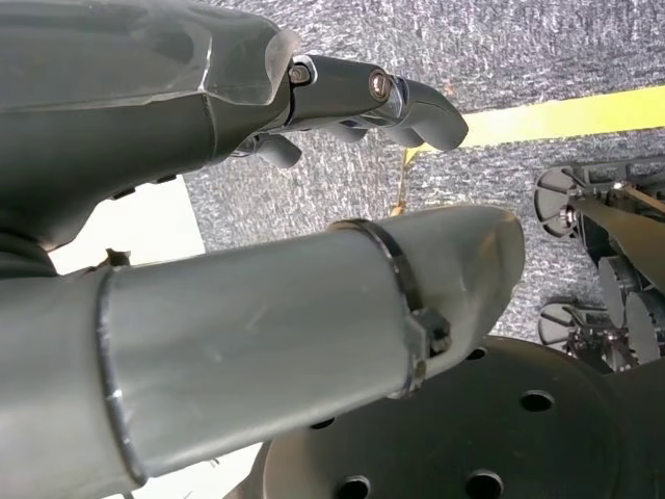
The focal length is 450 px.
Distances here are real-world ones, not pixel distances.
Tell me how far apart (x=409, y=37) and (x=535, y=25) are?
0.474 ft

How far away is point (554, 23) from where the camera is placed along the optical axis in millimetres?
434

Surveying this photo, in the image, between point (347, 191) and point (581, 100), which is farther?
point (347, 191)

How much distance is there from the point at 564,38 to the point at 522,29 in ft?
0.14

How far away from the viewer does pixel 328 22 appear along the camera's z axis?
0.58 metres

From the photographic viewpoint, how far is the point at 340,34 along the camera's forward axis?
22.91 inches

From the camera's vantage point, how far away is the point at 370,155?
0.63 meters

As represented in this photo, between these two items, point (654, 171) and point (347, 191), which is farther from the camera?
point (347, 191)

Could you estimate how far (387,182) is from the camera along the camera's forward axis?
0.64m

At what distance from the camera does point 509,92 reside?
486 mm

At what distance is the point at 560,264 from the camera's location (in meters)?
0.53

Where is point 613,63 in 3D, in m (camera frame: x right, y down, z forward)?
(0.272, -0.180, 0.417)

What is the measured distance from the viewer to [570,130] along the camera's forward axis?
46.2cm

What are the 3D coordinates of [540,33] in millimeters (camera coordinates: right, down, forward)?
(214, -221, 445)

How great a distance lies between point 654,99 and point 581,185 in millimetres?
101

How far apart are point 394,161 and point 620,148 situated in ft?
0.89

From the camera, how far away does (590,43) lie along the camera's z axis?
1.384 feet

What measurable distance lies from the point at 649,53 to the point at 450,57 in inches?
7.77

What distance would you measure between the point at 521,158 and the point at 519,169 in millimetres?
14

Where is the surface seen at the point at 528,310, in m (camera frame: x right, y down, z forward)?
(0.258, 0.080, 0.578)
